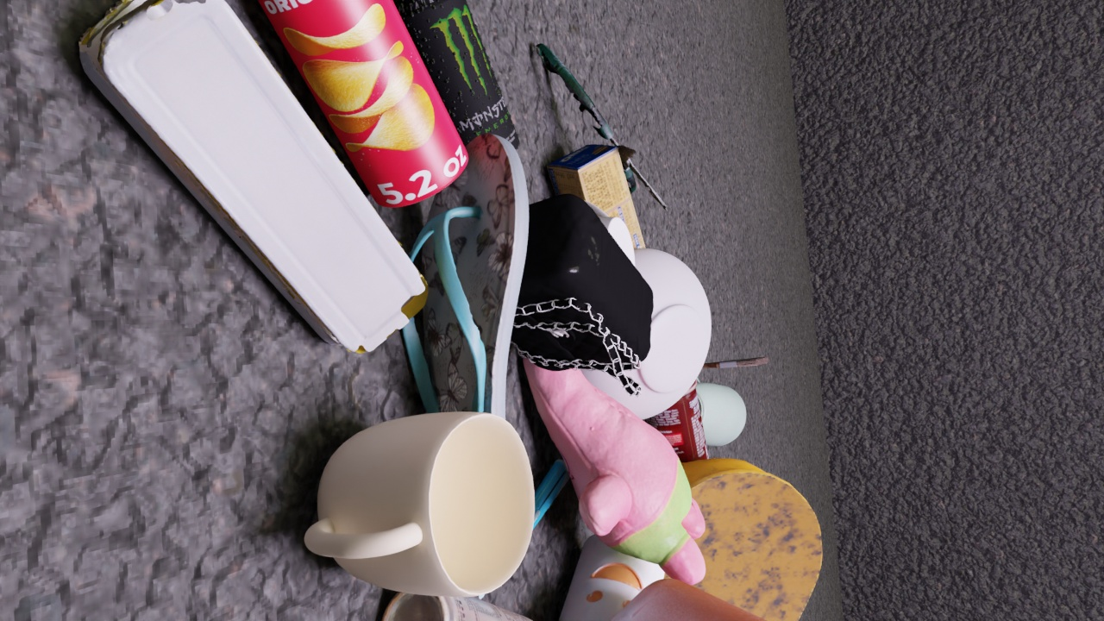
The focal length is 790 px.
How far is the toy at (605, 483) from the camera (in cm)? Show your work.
Edges: (524, 360), (700, 580)
True span ≈ 24.6 cm
Span in pixels = √((700 − 524)² + (580 − 360)²) = 282 px
Distance = focal length × true span / span in pixels = 790 × 24.6 / 282 = 68.9 cm
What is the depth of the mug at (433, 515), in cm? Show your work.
Edges: (304, 534), (532, 532)
True span ≈ 12.5 cm
Span in pixels = √((532 − 304)² + (534 − 532)²) = 228 px
Distance = focal length × true span / span in pixels = 790 × 12.5 / 228 = 43.3 cm
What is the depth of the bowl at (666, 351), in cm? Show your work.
Edges: (687, 266), (625, 407)
True span ≈ 15.1 cm
Span in pixels = √((687 − 625)² + (407 − 266)²) = 154 px
Distance = focal length × true span / span in pixels = 790 × 15.1 / 154 = 77.5 cm
